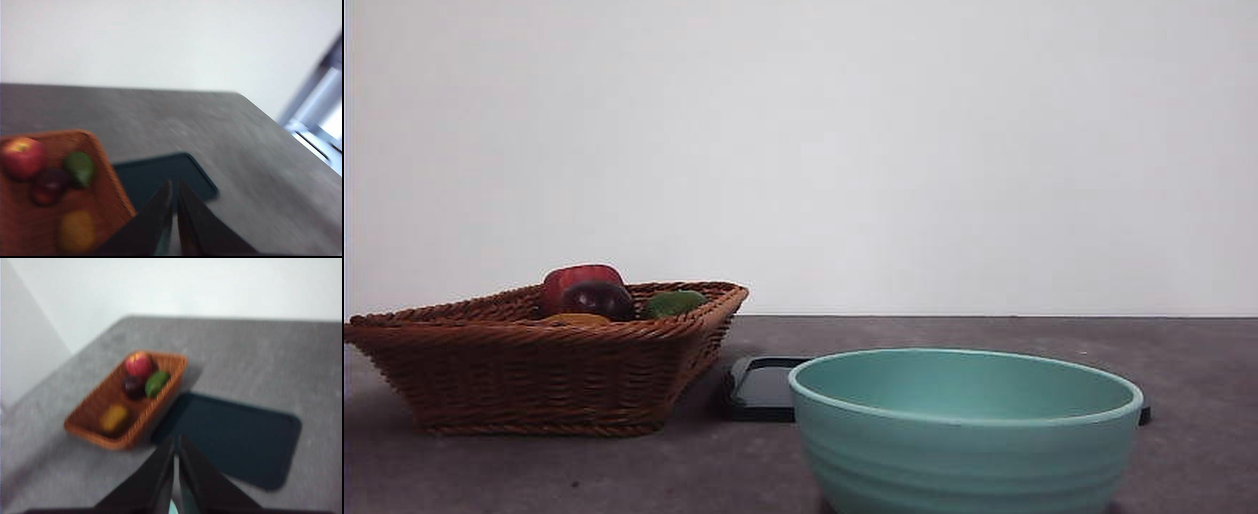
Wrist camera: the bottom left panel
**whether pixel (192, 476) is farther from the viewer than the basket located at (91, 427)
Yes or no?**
no

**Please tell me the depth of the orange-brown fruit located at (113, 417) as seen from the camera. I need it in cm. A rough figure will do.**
52

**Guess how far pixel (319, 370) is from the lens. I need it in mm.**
536

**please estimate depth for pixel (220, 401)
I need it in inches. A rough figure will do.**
21

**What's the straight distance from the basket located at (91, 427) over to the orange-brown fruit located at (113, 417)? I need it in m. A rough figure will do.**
0.09

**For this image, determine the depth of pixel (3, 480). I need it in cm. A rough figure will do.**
54

